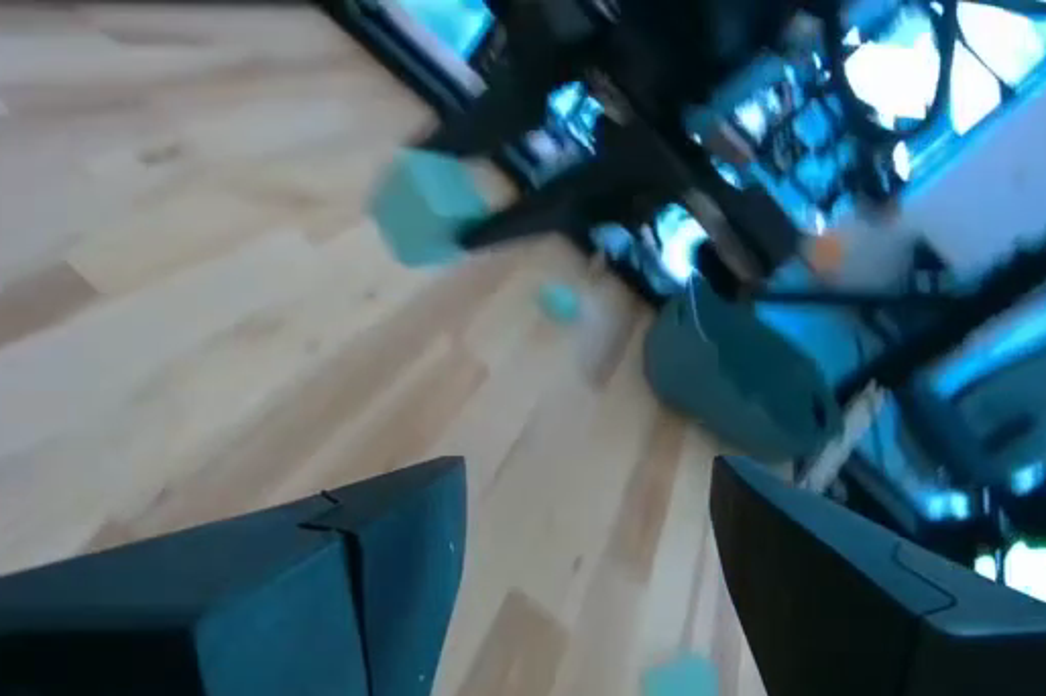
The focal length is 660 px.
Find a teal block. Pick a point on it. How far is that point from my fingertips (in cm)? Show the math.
Where the fingertips would meet: pixel (590, 488), depth ≈ 11.0 cm
Teal block: pixel (426, 202), depth ≈ 22.5 cm
Forward = object depth - fingertip depth = 22.5 - 11.0 = 11.5 cm
Right of the fingertips ≈ -4.5 cm
Down from the fingertips ≈ -7.7 cm
Distance = √(forward² + right² + down²) = √(11.5² + (-4.5)² + (-7.7)²) = 14.6 cm
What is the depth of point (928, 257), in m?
3.911
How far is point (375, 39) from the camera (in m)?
0.731
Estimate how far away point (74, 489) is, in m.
0.277
